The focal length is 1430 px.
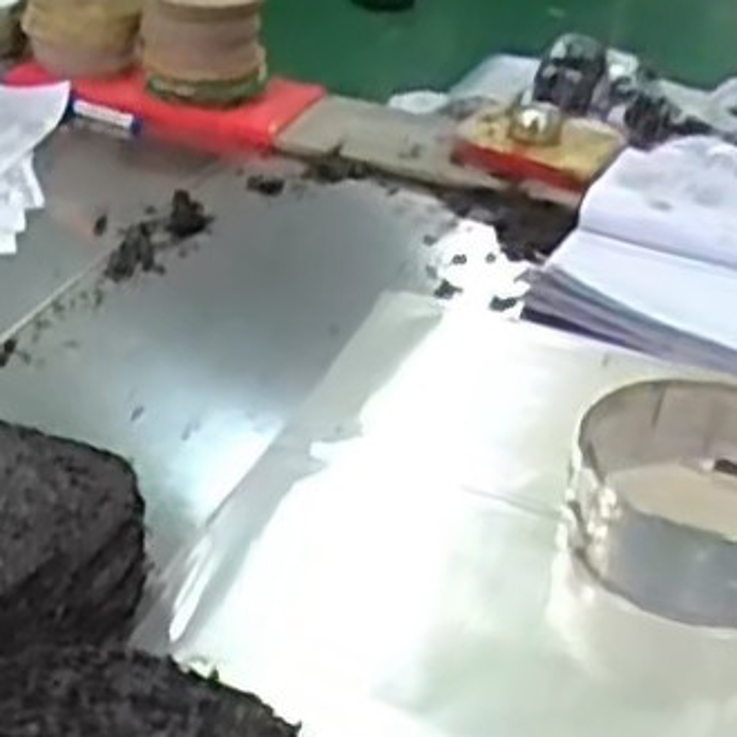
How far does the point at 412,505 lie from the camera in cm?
119.3

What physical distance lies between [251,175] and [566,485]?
71.2 cm

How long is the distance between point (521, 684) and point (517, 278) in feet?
2.053

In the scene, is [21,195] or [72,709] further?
[21,195]

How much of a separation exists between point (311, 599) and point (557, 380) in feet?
1.311

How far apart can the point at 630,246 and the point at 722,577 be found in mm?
589

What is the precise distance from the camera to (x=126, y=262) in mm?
1531

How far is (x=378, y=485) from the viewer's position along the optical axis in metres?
1.214

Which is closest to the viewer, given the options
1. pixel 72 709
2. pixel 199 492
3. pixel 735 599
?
pixel 72 709

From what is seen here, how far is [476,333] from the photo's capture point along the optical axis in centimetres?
147.0

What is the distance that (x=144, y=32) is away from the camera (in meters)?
1.850

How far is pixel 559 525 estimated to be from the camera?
1155 millimetres

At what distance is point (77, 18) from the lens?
1796 millimetres

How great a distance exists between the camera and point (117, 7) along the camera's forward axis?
1.800 metres

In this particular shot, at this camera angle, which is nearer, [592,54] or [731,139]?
[731,139]

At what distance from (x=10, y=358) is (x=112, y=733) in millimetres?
865

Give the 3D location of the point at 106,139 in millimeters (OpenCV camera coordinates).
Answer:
(-339, -296, 1826)

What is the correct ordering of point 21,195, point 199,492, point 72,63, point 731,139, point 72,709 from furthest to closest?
point 731,139 > point 72,63 > point 21,195 > point 199,492 > point 72,709

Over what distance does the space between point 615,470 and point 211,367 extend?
0.443 m

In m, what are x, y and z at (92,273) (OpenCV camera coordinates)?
(-0.289, -0.099, 1.486)

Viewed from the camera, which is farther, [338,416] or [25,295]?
[25,295]

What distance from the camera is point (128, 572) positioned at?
1025mm

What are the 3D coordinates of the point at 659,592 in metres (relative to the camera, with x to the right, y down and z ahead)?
(0.223, 0.171, 1.114)
